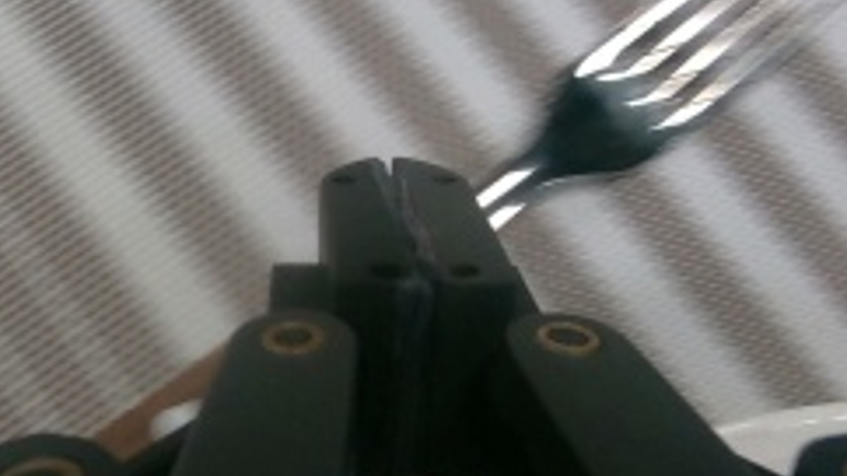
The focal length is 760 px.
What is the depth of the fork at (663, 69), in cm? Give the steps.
Real span ≈ 2.4 cm
Opposite edges: (627, 21), (702, 122)
Span in the image = √((702 − 627)² + (122 − 21)²) = 126 px
Distance from the camera = focal length × real span ÷ span in the image = 760 × 2.4 ÷ 126 = 14.5 cm
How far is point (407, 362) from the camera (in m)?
0.087
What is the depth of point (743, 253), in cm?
14.2
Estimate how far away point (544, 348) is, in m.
0.079
